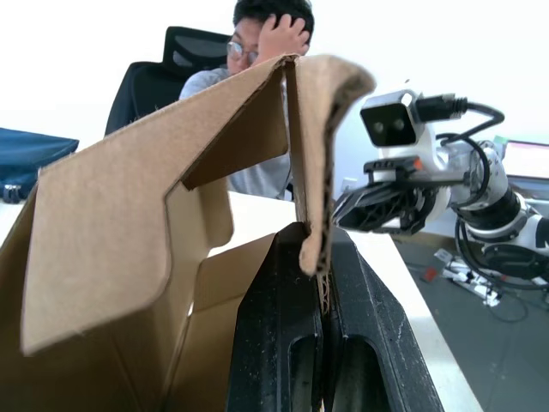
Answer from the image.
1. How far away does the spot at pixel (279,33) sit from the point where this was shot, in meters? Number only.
0.863
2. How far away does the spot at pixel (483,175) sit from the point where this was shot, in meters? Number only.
0.314
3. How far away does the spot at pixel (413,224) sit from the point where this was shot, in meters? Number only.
0.264
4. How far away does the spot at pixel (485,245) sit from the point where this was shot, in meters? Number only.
0.380
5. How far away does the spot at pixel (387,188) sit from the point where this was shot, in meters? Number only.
0.256
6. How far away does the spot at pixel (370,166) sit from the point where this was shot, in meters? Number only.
0.278
